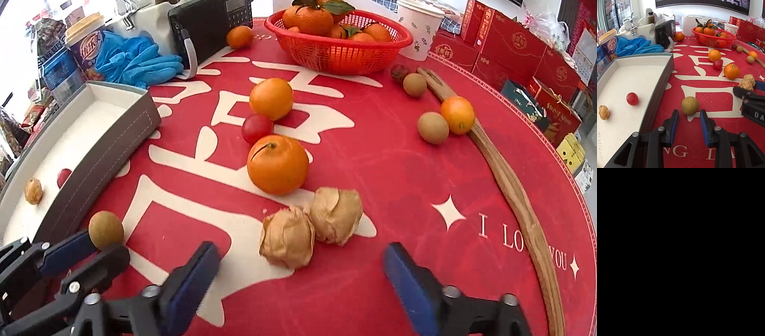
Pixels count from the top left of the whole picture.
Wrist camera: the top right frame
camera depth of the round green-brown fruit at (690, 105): 4.3 inches.
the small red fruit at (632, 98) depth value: 5.0 inches.
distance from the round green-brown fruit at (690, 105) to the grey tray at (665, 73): 2.9 inches.
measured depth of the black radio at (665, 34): 9.3 inches.
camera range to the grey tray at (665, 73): 5.9 inches.
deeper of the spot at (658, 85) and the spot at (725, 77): The spot at (725, 77).
